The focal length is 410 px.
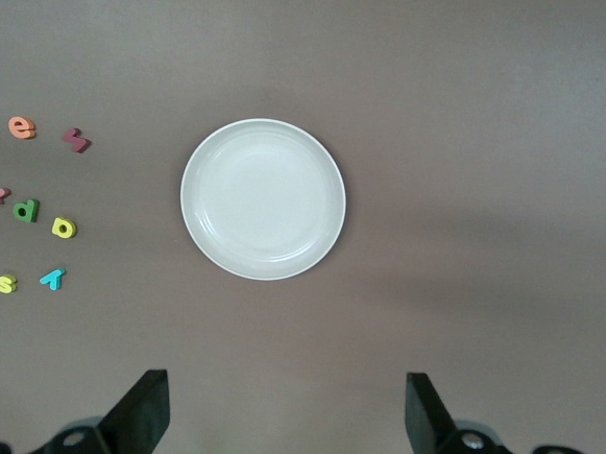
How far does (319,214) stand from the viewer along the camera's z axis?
507 millimetres

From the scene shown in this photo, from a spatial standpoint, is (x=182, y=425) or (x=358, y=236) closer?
(x=358, y=236)

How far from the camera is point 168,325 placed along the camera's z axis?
1.881ft

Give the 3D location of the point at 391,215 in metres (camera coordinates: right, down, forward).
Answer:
(0.112, -0.014, 0.509)

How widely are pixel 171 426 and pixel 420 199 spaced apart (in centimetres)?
50.6

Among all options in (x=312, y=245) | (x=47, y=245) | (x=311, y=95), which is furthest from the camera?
(x=47, y=245)

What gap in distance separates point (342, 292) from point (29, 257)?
42.8 cm

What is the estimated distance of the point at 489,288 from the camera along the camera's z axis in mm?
527

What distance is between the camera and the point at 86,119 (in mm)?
500

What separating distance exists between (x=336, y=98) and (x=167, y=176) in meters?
0.230

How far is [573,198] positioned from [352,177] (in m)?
0.278

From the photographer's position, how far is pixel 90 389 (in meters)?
0.613

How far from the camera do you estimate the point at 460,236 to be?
51.0 centimetres

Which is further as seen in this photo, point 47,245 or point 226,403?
point 226,403

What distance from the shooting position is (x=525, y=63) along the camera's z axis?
1.478ft

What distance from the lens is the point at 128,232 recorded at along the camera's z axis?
53.8 centimetres

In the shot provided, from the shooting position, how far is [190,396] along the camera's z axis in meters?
0.605

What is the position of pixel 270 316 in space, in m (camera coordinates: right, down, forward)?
(-0.045, 0.124, 0.559)

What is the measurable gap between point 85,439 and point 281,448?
0.594 meters

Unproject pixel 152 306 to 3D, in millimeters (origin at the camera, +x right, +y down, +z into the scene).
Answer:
(-209, 111, 566)

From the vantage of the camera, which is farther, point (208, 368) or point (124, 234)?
point (208, 368)

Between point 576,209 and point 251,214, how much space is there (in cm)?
40.9

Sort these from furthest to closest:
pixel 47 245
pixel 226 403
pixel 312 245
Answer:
pixel 226 403 → pixel 47 245 → pixel 312 245
